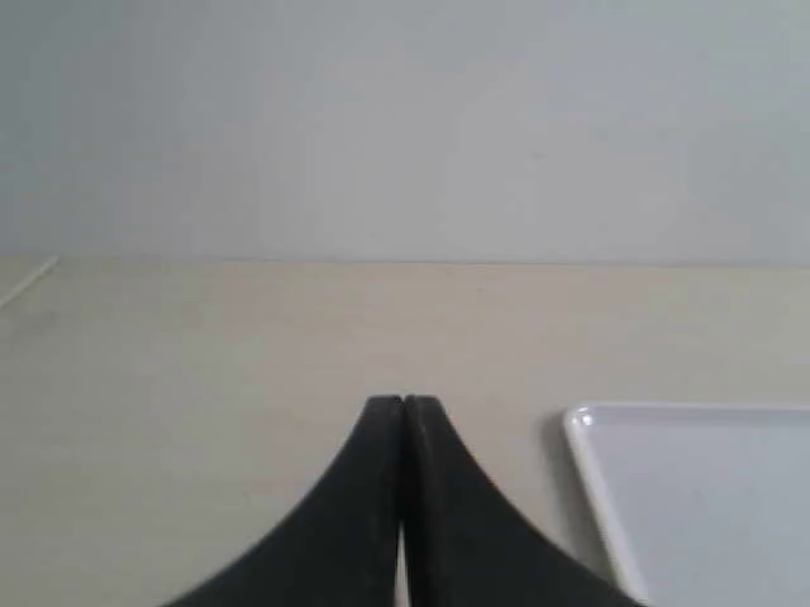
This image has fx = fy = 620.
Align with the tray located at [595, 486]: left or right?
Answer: right
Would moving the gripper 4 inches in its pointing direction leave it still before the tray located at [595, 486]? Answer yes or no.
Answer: yes
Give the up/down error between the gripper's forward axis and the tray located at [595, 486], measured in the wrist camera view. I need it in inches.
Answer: 7.3 down
